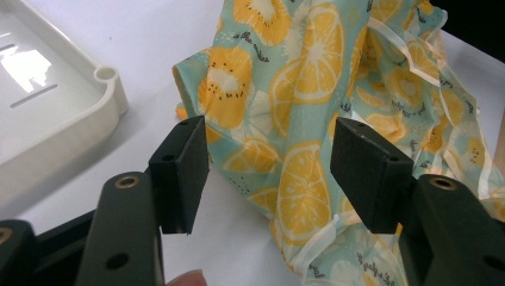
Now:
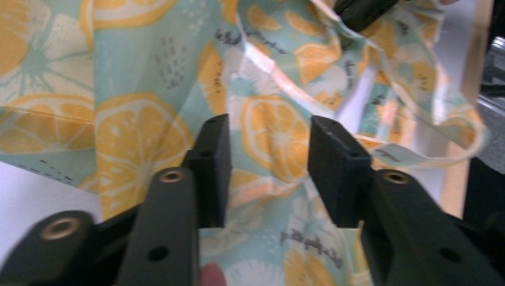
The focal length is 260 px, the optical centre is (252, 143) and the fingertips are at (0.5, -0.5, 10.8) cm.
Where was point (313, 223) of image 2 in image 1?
[371, 251]
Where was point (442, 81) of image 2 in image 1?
[488, 164]
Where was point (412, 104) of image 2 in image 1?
[459, 172]
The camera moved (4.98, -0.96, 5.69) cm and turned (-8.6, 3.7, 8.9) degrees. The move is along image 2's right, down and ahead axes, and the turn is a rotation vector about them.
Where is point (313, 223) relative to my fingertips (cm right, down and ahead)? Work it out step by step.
Same point in image 1: (371, 251)
Lens distortion: small
Without the rotation = (371, 251) rotated by (8.6, -3.7, -8.9) degrees = (358, 189)
Disparity in x = 358 − 313 = 45 px
Pixels from centre = 358 − 252 = 106 px
Depth = (focal length × move right − pixels from centre × move ahead) ÷ disparity = (260 × 4.98 − 106 × 5.69) ÷ 45 = (1294.8 − 603.14) ÷ 45 = 691.66 ÷ 45 = 15.4 cm
Right of the camera = (x − centre x) × depth ÷ focal length = (313 − 252) × 15.4 ÷ 260 = 3.6 cm
Down from the camera = (y − centre y) × depth ÷ focal length = (223 − 143) × 15.4 ÷ 260 = 4.7 cm
Offset = (right, down, depth) − fingertips = (3.6, 4.7, 15.4) − (0.5, -0.5, 10.8) = (3.1, 5.2, 4.6) cm
Between the fingers? no
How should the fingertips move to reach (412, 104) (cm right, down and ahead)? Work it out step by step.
Same point in image 1: (459, 172)
Lens distortion: small, but the point shifts too little to triangulate reliably
Estimated depth ≈ 19.0 cm
Right of the camera = (x − centre x) × depth ÷ focal length = (412 − 252) × 19.0 ÷ 260 = 11.7 cm
Down from the camera = (y − centre y) × depth ÷ focal length = (104 − 143) × 19.0 ÷ 260 = -2.9 cm
Offset = (right, down, depth) − fingertips = (11.7, -2.9, 19.0) − (0.5, -0.5, 10.8) = (11.2, -2.4, 8.2) cm
Between the fingers? no
